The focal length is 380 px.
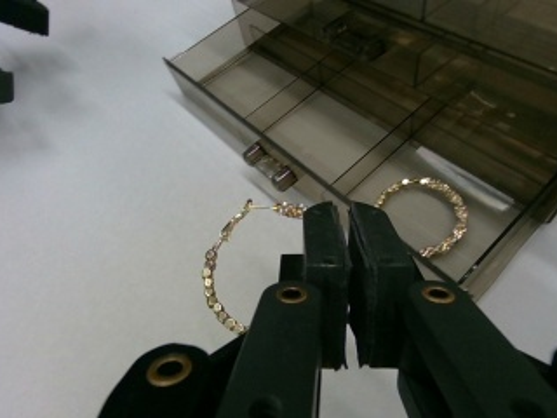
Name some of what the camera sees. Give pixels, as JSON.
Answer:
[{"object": "gold hoop earring", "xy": [216, 288]}]

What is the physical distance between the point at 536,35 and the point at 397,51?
62mm

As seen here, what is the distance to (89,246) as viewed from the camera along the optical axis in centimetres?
21.6

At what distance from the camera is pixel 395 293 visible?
0.07 meters

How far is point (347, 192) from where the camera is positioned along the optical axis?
19.5 cm

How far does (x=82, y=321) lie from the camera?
0.19 m

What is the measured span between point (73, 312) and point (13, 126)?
0.18m

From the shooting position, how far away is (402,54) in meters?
0.17

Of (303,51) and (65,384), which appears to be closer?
(65,384)

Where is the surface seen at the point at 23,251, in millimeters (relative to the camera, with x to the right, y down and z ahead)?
(-144, 24, 224)

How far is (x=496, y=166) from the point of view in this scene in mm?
169

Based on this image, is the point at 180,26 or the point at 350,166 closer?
the point at 350,166

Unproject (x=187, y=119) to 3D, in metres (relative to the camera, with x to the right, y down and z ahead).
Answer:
(-0.061, -0.060, 0.259)

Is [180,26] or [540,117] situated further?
[180,26]

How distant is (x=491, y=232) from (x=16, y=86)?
14.72 inches

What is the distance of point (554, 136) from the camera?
0.13m

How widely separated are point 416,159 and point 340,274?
0.482 ft

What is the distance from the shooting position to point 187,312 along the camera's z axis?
0.18 meters
